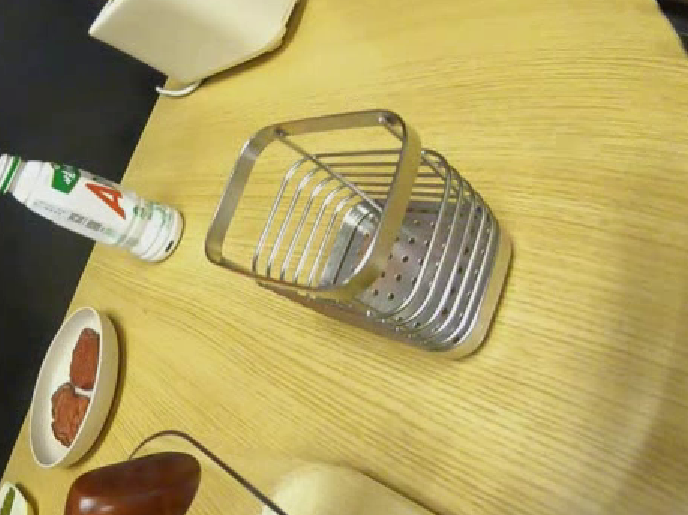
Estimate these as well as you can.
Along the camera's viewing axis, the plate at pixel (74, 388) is 18.8in out.
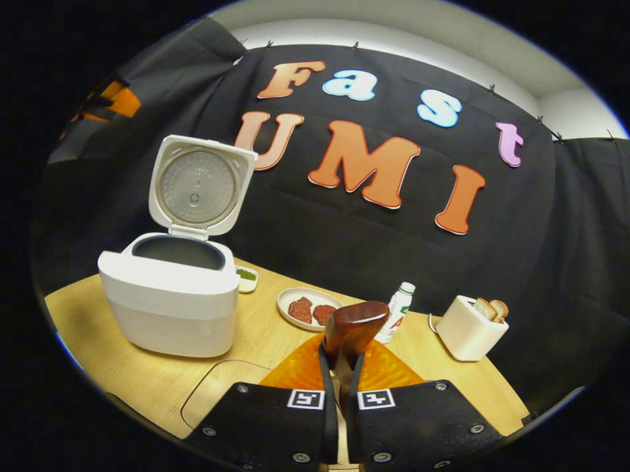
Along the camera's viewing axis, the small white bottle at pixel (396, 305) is 17.6in out.
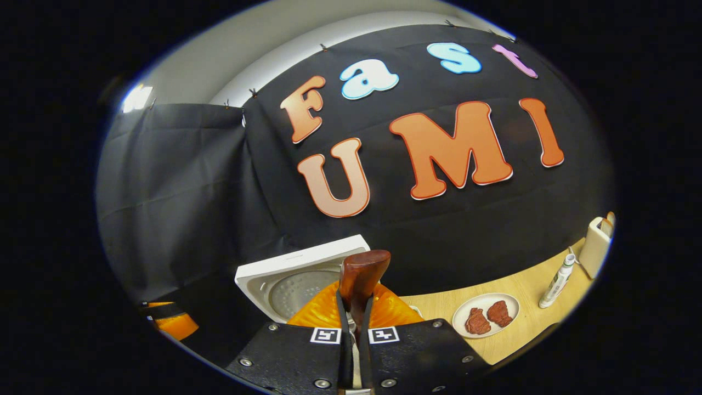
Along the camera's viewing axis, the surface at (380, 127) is 22.1in out.
